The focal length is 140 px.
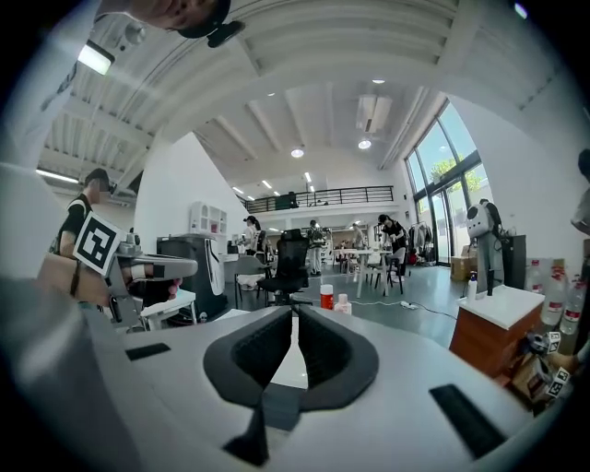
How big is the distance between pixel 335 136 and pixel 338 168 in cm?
151.5

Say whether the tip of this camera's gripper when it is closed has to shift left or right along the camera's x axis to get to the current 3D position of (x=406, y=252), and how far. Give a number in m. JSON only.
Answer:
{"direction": "right", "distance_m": 2.020}

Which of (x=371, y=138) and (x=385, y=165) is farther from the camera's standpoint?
(x=385, y=165)

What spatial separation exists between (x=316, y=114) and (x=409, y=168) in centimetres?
422.7

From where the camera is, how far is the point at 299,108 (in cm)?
392.1

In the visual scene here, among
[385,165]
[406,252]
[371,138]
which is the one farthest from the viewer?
[385,165]

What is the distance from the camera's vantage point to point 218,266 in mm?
1749

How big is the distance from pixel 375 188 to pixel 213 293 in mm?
7277

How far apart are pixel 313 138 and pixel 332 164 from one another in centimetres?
153.0

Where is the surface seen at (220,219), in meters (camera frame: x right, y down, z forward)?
(-1.900, -0.443, 3.243)

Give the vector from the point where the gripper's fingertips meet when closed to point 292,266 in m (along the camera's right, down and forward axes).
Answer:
(-0.043, 0.362, 1.823)

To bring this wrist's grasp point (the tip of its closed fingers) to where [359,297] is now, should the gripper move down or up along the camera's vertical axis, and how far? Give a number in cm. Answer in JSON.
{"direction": "down", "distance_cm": 92.2}

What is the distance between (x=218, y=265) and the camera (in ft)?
5.755

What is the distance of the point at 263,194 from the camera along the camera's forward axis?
7.452 metres

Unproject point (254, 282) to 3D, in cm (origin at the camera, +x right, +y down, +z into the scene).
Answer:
(-59.0, 64.5, 189.2)

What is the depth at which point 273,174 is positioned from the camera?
6.699 meters

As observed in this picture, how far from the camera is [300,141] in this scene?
5.733 metres

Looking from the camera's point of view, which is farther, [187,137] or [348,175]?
[348,175]

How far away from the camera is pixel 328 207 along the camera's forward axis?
6.303 m

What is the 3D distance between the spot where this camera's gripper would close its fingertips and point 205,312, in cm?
189.0

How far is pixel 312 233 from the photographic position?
3979mm

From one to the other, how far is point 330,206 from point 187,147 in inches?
223.63

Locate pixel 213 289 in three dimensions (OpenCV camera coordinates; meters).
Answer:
(-1.073, 0.682, 1.588)

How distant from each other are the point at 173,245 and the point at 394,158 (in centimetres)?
760.4

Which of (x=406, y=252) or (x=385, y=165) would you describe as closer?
(x=406, y=252)

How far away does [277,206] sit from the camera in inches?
275.79

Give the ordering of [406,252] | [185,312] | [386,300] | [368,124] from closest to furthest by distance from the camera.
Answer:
[185,312] → [386,300] → [406,252] → [368,124]
